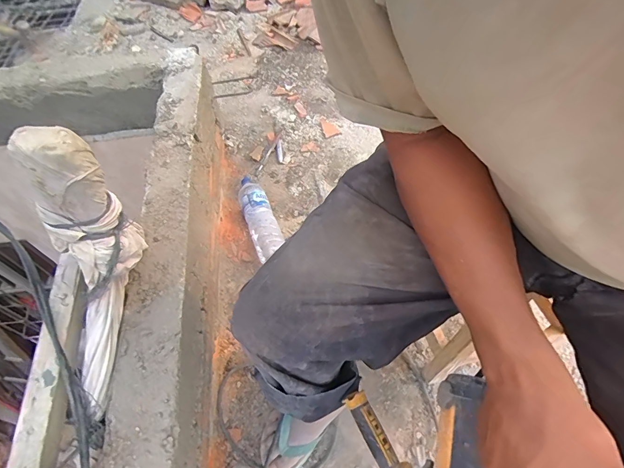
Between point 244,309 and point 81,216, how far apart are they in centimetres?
27.6

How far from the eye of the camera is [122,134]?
1079 millimetres

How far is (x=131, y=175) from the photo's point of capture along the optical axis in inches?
49.51

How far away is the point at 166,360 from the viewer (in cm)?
55.5

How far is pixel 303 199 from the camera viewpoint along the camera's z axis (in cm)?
116.2

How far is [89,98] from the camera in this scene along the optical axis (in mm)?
981

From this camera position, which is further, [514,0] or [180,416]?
[180,416]

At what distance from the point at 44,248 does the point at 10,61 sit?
106.5cm

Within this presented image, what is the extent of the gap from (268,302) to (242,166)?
941mm

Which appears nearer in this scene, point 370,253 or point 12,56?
point 370,253

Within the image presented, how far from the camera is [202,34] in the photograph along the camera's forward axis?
67.83 inches

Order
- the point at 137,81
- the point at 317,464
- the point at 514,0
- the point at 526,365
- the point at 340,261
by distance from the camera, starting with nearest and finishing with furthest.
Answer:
the point at 514,0 < the point at 526,365 < the point at 340,261 < the point at 317,464 < the point at 137,81

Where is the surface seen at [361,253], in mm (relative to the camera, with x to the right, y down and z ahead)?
(49, 20, 373)

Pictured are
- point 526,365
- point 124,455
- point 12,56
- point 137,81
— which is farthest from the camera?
point 12,56

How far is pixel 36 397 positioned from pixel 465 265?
1.968ft

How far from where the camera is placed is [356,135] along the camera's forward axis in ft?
4.366

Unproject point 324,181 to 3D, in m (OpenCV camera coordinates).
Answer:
(0.036, -0.171, 1.181)

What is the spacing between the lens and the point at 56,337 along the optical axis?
21.13 inches

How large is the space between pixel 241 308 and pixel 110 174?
3.497 ft

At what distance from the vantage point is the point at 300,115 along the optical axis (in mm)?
1374

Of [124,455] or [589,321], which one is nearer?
[589,321]

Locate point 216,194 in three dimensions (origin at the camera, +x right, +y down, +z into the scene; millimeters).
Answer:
(-281, -117, 1031)

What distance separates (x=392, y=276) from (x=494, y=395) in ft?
0.436
